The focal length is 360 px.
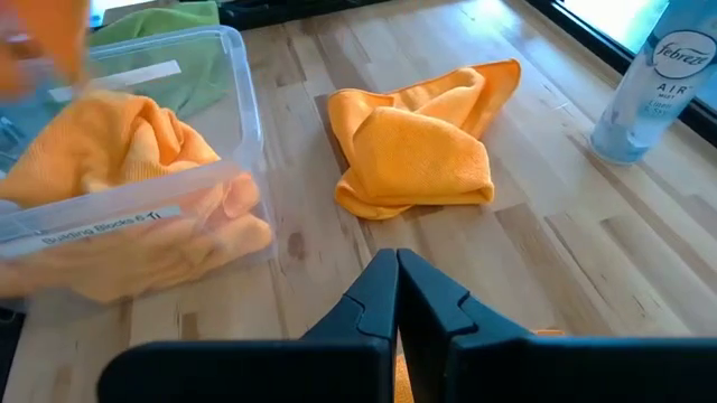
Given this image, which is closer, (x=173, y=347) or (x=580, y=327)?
(x=173, y=347)

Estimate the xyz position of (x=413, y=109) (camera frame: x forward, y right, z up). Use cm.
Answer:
(46.1, 6.1, 11.8)

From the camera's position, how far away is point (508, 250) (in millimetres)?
343

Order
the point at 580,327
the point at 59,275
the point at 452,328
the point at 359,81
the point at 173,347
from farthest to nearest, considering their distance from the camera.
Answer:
the point at 359,81 → the point at 580,327 → the point at 59,275 → the point at 452,328 → the point at 173,347

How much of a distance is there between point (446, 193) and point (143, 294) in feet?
0.982

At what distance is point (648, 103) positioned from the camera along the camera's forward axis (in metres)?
0.335

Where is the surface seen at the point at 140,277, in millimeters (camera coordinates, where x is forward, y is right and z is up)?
(305, -190, -63)

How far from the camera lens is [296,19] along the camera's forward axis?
62.9 centimetres

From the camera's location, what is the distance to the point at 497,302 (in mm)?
313

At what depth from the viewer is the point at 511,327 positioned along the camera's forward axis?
63 millimetres

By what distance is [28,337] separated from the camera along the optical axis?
314 millimetres

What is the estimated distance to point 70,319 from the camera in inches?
12.67

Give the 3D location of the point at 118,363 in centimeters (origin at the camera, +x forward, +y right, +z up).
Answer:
(3.5, -2.4, -1.6)

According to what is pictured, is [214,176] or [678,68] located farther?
[678,68]

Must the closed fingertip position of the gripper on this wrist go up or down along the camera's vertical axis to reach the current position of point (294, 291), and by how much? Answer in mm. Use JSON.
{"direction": "down", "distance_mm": 62}

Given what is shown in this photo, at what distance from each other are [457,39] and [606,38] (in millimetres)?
208

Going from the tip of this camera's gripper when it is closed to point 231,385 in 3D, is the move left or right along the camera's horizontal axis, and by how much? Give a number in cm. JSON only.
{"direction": "left", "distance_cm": 2.4}

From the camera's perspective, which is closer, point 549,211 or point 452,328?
point 452,328

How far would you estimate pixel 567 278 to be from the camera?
1.062 ft

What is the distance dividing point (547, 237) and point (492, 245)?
54 mm

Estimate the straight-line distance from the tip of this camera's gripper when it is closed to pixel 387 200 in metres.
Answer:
0.251

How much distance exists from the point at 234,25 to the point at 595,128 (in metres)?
0.561

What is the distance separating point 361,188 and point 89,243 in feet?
0.737

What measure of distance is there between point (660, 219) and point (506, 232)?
0.498 ft

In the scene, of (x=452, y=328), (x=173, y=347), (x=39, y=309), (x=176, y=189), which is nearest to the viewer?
(x=173, y=347)

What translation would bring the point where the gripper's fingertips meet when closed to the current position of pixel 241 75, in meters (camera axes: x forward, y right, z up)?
(0.170, -0.106, 0.116)

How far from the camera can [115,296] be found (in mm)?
315
